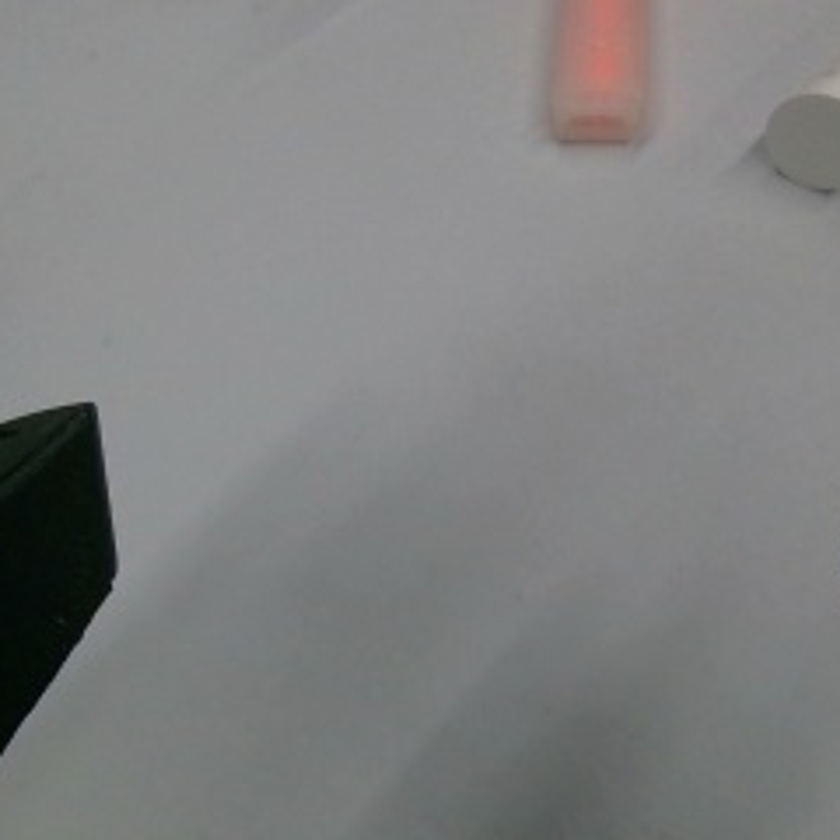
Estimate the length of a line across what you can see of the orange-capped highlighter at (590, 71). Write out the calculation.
True span: about 2.8 cm
Edge pixels: (554, 71), (645, 71)
Span in pixels = 645 - 554 = 91 px
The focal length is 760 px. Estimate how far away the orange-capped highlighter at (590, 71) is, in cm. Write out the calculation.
Distance = focal length * true span / span in pixels = 760 * 2.8 / 91 = 23.4 cm
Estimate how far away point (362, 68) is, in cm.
25.5
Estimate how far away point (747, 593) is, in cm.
15.4
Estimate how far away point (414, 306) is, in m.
0.20
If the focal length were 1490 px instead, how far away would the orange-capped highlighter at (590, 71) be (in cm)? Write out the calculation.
Distance = focal length * true span / span in pixels = 1490 * 2.8 / 91 = 45.8 cm
